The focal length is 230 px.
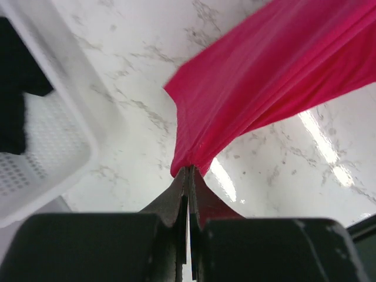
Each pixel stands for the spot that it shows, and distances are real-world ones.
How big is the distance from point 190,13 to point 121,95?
0.599 feet

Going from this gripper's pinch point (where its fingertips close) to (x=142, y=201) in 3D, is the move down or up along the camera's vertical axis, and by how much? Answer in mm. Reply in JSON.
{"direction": "down", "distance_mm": 97}

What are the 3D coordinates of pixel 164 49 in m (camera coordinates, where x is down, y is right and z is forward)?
(-0.157, -0.046, 0.391)

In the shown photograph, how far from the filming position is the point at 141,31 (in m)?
0.39

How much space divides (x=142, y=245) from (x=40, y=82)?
45.9 cm

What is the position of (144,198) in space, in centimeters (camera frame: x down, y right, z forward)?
(10.9, -9.0, 44.6)

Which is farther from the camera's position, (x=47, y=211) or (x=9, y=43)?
(x=47, y=211)

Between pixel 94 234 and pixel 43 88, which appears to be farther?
pixel 43 88

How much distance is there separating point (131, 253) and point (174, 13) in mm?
416

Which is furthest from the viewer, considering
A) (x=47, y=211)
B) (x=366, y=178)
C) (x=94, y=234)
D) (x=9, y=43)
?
(x=47, y=211)

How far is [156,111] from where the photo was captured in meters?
0.41

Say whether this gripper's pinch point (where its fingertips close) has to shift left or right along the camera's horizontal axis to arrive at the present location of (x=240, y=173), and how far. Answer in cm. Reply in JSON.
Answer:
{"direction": "right", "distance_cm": 9.0}

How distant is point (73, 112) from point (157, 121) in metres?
0.14

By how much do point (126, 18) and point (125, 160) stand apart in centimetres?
25.0

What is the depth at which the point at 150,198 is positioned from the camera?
44.5 cm

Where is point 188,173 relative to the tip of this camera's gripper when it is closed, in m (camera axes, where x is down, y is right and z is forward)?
(-0.001, 0.000, -0.022)

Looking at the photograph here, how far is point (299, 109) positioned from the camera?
0.38 metres

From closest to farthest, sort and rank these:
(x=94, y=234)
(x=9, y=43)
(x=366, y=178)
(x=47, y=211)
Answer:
(x=94, y=234)
(x=9, y=43)
(x=366, y=178)
(x=47, y=211)

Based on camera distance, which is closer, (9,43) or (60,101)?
(9,43)

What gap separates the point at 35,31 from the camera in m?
0.41

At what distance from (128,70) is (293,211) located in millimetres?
391

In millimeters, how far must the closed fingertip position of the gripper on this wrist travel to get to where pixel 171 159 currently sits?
278

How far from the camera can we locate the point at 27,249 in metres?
0.03

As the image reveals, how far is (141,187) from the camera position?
0.44 meters

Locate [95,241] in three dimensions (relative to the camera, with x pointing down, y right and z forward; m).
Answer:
(0.014, -0.013, 0.031)

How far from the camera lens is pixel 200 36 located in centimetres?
38.0

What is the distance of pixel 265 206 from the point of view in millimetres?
423
